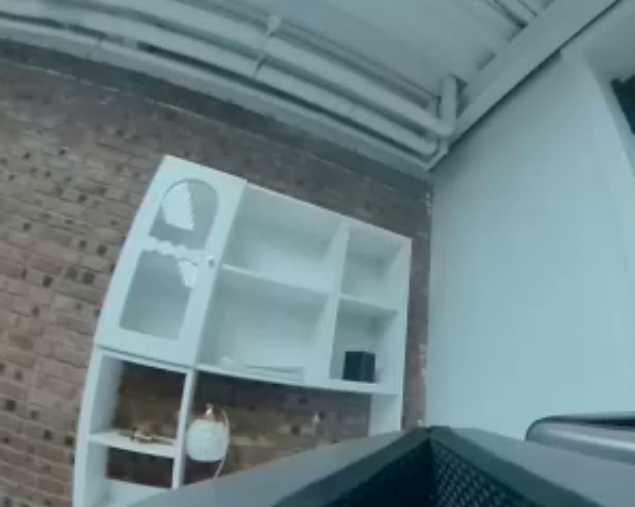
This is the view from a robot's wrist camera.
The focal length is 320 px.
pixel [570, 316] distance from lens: 79.8 centimeters.
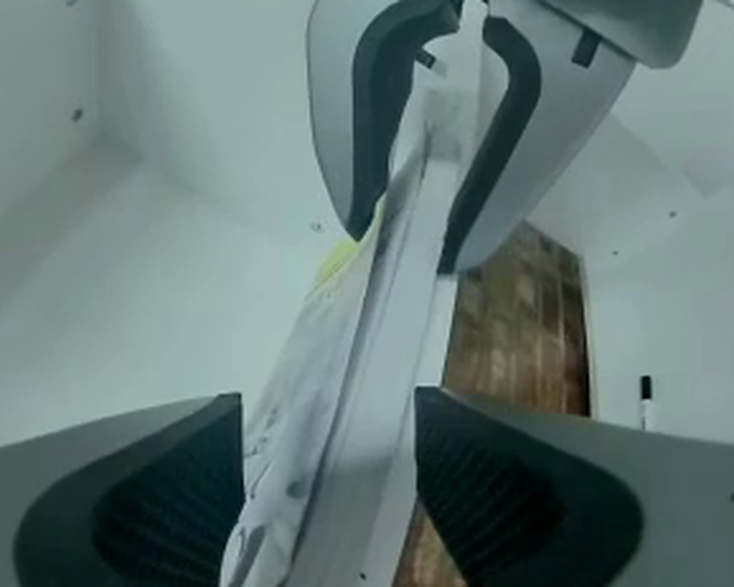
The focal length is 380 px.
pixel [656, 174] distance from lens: 52.2 centimeters.
